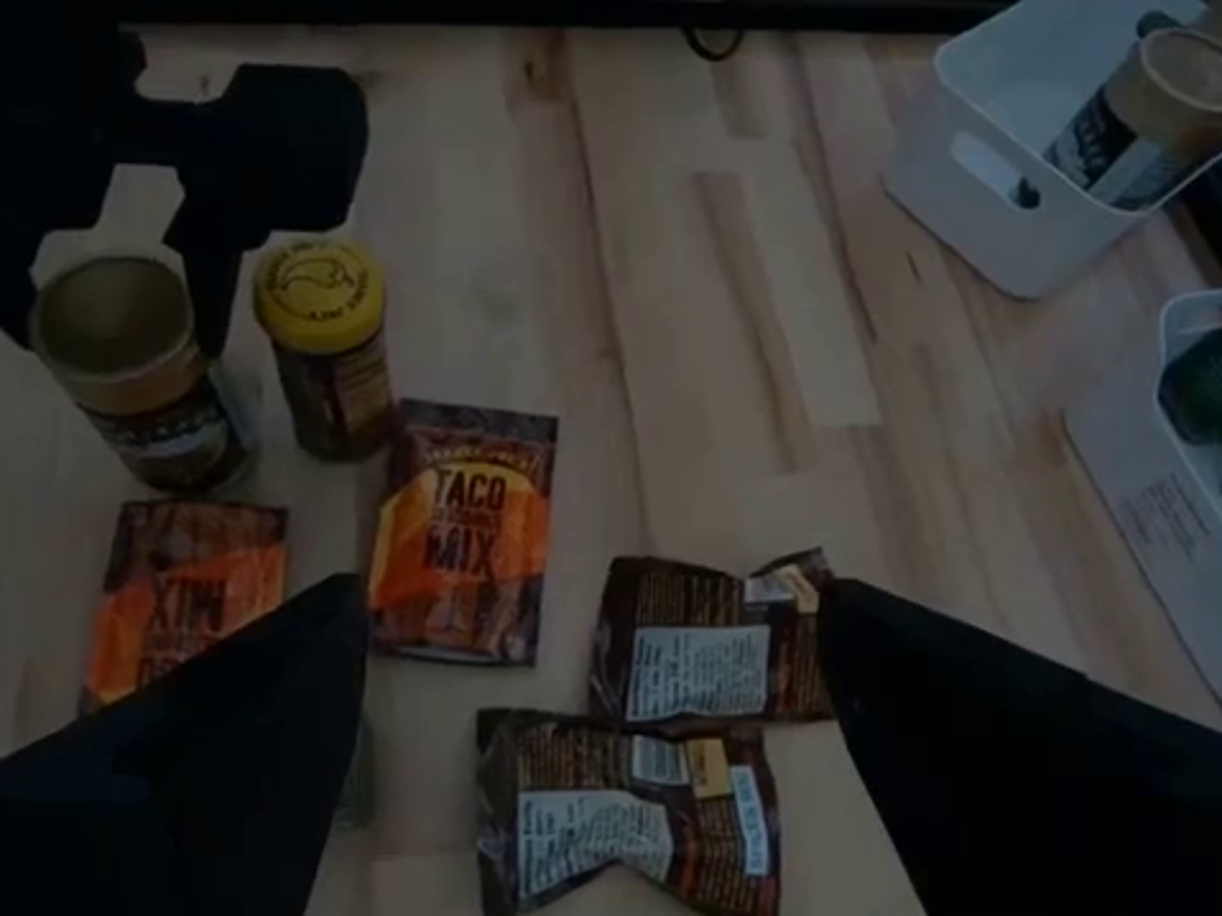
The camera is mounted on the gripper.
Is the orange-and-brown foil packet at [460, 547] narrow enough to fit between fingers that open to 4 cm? No
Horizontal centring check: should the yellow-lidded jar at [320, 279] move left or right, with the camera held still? right
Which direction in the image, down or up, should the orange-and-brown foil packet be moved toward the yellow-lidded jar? up
